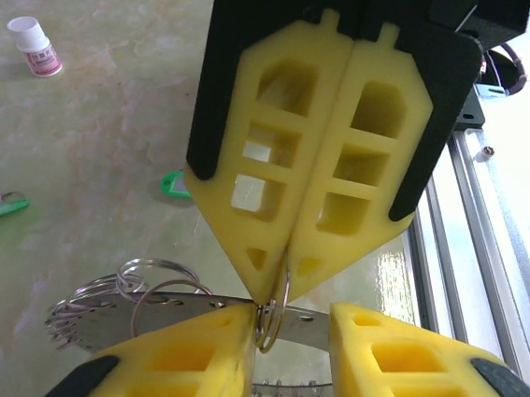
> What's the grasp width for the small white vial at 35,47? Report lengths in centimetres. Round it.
Probably around 3 centimetres.
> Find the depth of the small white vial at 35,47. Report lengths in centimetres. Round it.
It's about 35 centimetres away.
